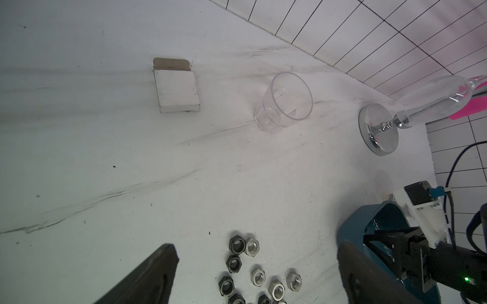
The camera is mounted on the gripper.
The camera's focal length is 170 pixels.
For the TCP to aim directly at the black nut located at column 234, row 263, the required in-plane correction is 2.5cm left and 18.2cm down.
Only counting the approach direction, the black nut located at column 234, row 263 is forward of the fingertip plane by 10.5cm.
